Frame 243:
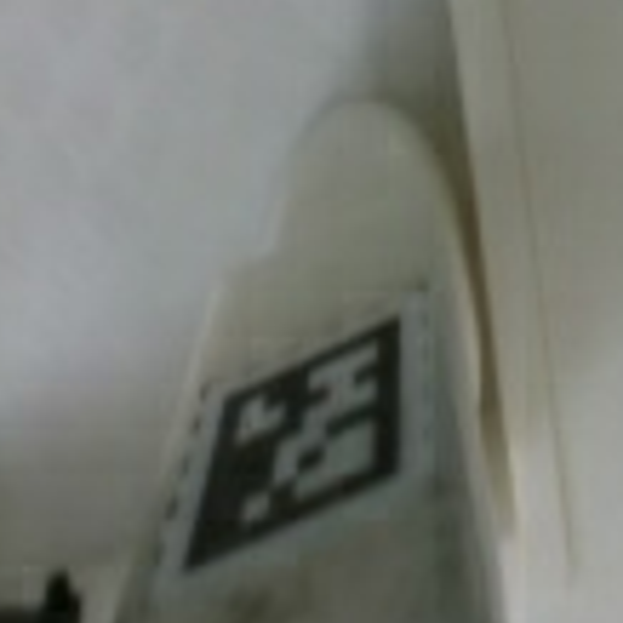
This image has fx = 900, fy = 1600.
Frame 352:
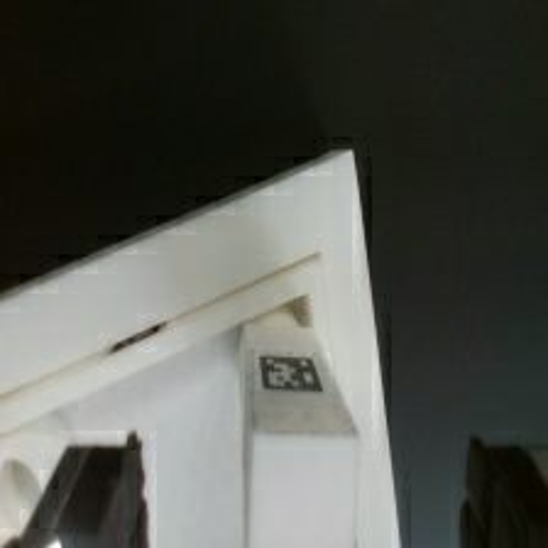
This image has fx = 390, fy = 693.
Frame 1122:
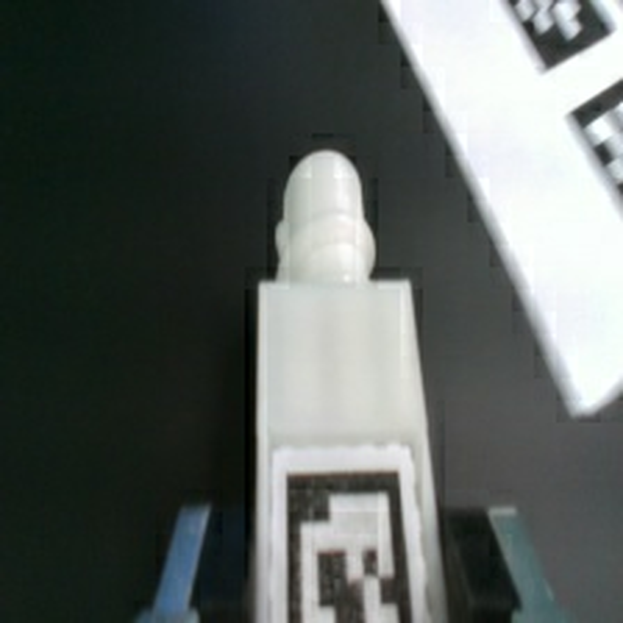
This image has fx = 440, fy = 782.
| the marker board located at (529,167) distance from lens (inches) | 6.1 |
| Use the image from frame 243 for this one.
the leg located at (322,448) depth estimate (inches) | 3.5 |
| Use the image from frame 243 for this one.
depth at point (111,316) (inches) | 6.2 |
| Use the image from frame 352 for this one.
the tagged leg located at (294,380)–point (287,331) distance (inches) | 1.4 |
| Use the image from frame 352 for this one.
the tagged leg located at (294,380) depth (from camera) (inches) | 5.2 |
